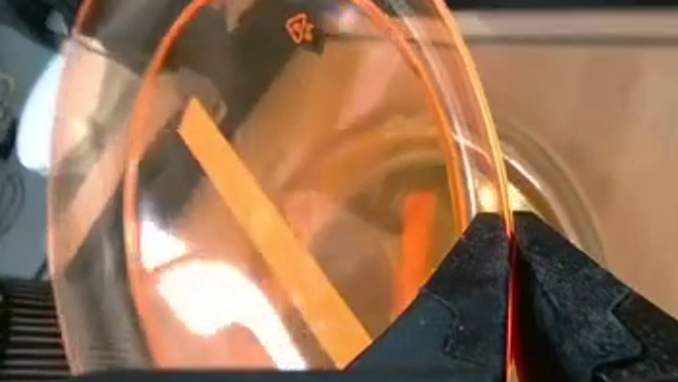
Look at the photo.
Depth estimate for point (245,116), please.
Answer:
~15.1 cm
I need to know which of point (43,255) and point (338,346) is farther from the camera.
Answer:
point (43,255)
I want to know how far point (207,357) is from the camera.
Answer:
~15.6 cm
Could you estimate how far point (640,89) is from the camera?
Answer:
~16.2 cm
Estimate the camera's range to point (445,215).
Answer:
~11.9 cm
how far away is point (33,201) from the camera in this shot
Answer:
~336.2 cm
